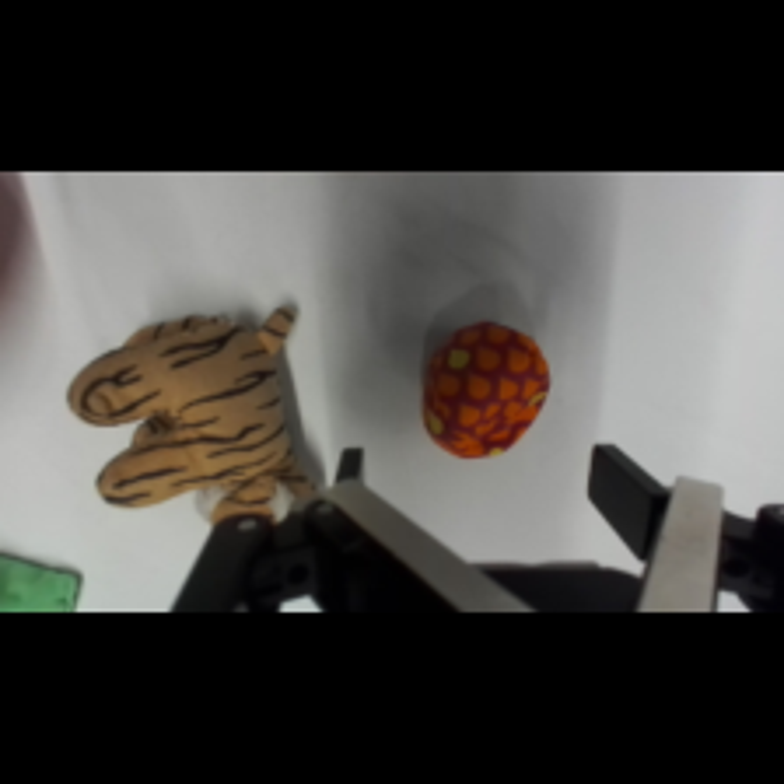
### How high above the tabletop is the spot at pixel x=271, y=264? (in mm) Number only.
0

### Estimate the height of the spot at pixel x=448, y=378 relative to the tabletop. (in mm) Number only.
50

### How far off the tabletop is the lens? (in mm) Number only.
232

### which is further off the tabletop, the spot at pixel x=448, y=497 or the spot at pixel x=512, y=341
spot at pixel x=512, y=341

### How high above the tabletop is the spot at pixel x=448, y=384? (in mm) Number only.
51

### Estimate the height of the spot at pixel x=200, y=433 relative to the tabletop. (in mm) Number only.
56

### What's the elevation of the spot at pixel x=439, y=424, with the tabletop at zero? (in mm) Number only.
50

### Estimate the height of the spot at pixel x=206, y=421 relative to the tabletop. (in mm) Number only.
55

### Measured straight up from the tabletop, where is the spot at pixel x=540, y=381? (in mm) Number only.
52

